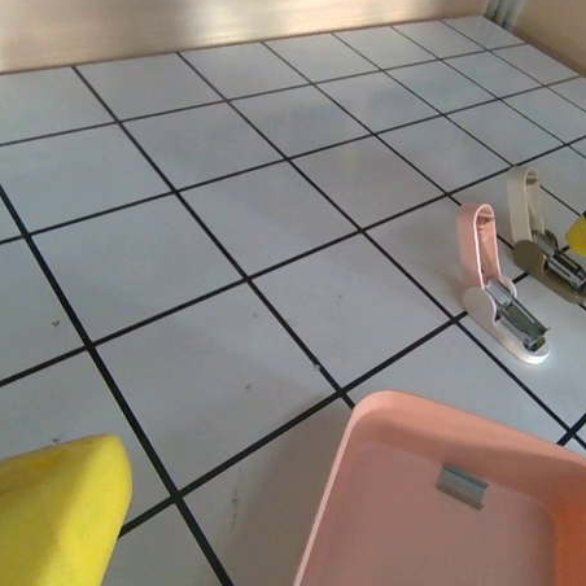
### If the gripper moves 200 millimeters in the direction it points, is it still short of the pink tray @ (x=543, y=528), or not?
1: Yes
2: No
2: No

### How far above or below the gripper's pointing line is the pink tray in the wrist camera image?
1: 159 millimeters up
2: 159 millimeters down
2: 159 millimeters down

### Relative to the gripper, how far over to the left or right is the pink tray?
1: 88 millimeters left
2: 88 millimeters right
2: 88 millimeters right

